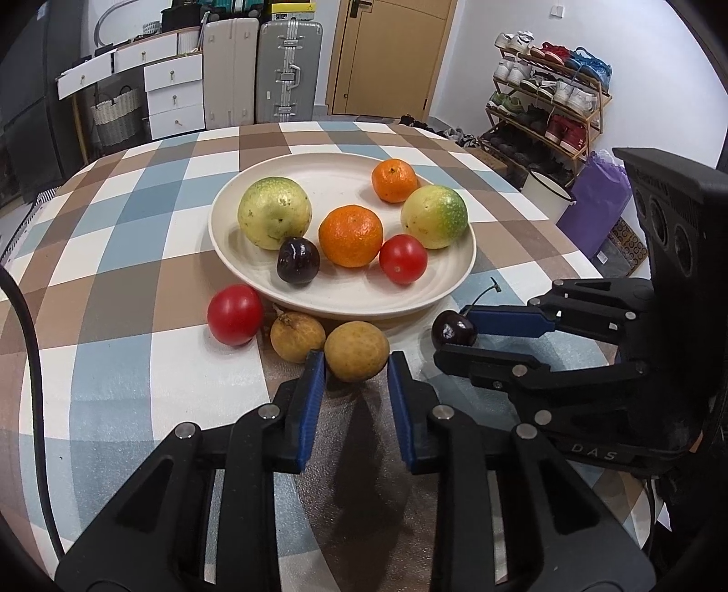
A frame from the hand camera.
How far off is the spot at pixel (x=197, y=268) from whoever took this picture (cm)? roughly 21.3 centimeters
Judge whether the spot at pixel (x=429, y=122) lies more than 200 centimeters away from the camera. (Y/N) Y
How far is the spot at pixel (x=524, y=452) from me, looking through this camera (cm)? roughly 5.4 centimeters
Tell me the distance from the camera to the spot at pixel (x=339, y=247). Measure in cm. roughly 21.0 centimeters
